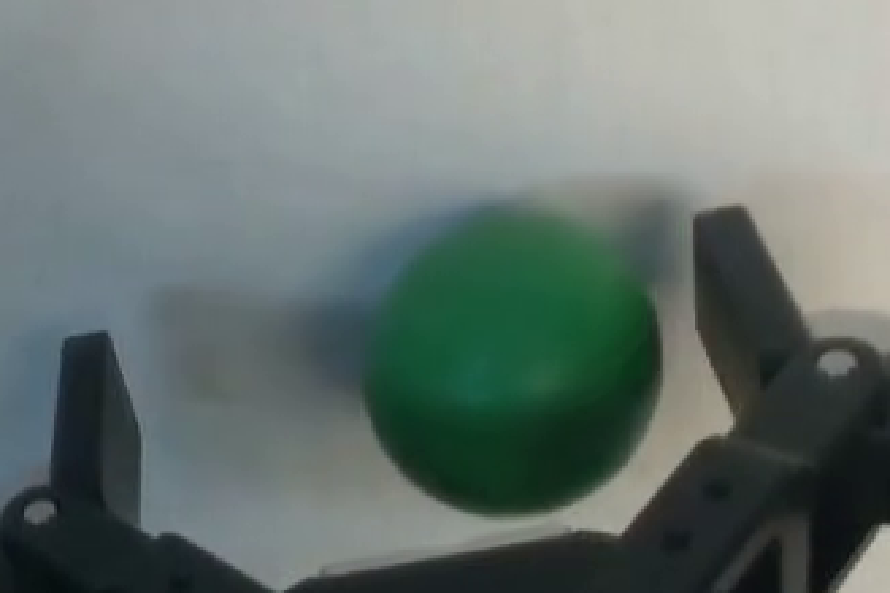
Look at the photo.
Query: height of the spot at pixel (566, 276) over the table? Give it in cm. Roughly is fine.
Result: 3 centimetres
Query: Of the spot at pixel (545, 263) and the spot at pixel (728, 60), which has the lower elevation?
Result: The spot at pixel (728, 60)
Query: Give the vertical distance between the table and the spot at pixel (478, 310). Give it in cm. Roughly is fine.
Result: 4 centimetres
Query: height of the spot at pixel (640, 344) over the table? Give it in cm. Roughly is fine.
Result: 4 centimetres
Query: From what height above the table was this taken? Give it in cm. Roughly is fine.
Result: 22 centimetres
